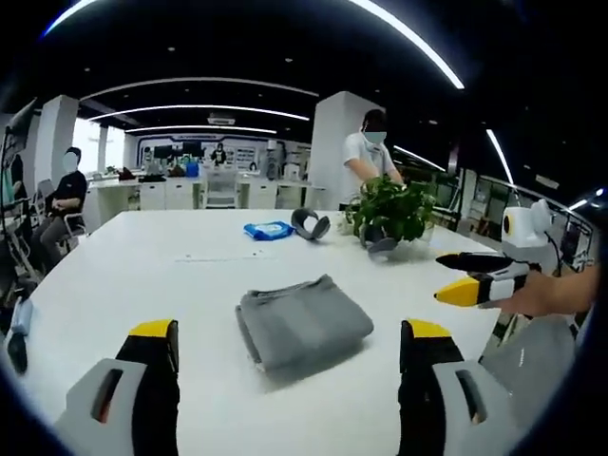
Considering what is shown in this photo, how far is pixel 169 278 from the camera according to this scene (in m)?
0.40

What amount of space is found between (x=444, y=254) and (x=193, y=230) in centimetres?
112.6

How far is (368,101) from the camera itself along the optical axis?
125.15 inches

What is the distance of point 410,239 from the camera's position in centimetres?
69.7

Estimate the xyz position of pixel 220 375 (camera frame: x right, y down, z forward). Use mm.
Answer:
(-103, 195, 206)

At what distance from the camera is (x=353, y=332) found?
27.9 centimetres

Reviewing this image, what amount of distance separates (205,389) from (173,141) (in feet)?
22.59

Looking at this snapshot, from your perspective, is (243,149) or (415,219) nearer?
(415,219)

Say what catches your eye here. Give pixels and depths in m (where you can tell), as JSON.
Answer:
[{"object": "potted plant", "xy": [389, 210], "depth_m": 0.691}, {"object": "blue packet", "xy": [269, 230], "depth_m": 0.755}, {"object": "grey towel", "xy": [302, 323], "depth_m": 0.286}, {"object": "white bench", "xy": [124, 275]}]

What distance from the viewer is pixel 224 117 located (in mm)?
5345

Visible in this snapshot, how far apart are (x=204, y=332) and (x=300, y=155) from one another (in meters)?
6.25

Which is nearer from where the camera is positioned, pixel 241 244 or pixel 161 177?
pixel 241 244

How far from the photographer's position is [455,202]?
4.973 ft

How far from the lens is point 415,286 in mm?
495

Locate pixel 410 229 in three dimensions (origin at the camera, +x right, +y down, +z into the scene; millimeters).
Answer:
(427, -7, 671)

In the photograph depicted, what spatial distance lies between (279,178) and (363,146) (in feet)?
7.62

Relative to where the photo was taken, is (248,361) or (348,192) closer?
(248,361)

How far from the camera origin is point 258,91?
12.323ft
